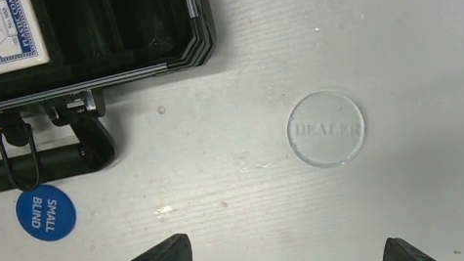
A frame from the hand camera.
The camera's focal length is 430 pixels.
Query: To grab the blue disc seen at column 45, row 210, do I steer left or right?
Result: left
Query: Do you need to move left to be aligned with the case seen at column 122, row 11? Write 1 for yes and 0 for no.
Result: 1
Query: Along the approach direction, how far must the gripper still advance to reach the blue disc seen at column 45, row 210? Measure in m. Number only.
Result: 0.132
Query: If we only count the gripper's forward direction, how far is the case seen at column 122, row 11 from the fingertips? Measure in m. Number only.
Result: 0.193
